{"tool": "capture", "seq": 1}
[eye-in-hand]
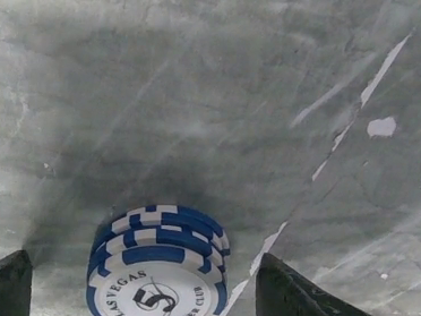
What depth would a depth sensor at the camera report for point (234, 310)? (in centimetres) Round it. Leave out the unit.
17
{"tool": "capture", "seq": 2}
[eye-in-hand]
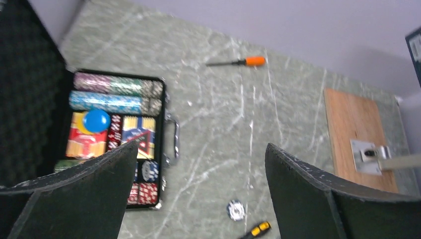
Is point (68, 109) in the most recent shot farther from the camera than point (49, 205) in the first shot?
Yes.
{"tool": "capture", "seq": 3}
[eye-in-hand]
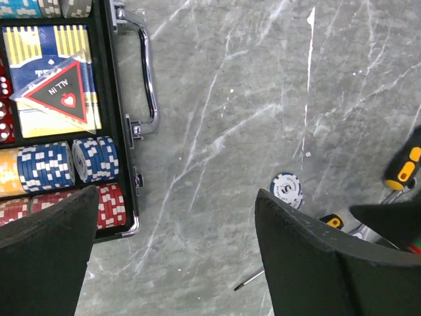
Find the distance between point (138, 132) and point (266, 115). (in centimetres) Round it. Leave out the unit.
16
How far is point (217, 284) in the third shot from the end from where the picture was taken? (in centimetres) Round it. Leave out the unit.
13
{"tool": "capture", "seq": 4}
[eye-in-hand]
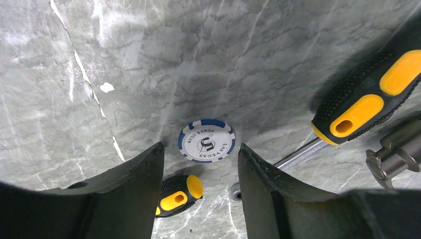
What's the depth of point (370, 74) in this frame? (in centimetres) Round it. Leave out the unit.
11
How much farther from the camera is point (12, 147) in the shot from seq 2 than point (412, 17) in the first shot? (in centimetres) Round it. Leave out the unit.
19
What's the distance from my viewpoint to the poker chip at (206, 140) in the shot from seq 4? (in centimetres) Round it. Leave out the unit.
15
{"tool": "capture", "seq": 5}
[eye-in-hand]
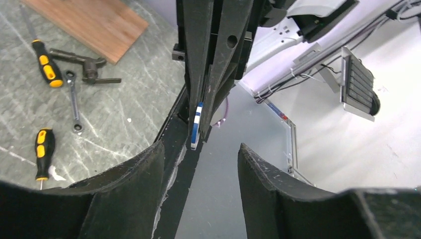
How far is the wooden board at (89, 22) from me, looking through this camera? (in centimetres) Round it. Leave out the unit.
52
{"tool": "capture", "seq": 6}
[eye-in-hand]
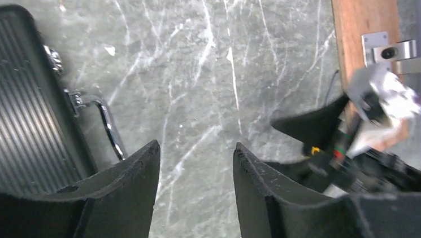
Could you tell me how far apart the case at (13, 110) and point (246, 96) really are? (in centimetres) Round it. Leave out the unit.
31
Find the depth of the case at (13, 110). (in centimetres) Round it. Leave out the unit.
21
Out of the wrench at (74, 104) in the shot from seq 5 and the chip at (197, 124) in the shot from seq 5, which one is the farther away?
wrench
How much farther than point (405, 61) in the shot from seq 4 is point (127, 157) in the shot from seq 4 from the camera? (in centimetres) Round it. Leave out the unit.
5
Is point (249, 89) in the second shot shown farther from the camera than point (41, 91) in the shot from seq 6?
Yes.
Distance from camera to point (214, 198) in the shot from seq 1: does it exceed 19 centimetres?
No.
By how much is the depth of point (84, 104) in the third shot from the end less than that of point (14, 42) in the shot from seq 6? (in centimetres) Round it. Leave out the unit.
9
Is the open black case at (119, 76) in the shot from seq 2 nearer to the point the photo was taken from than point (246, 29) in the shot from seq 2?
Yes.
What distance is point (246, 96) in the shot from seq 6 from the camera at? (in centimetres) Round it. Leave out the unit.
40
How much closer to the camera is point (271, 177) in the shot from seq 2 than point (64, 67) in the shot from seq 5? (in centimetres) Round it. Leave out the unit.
31
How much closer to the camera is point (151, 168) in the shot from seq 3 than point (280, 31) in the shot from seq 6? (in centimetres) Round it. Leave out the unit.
14
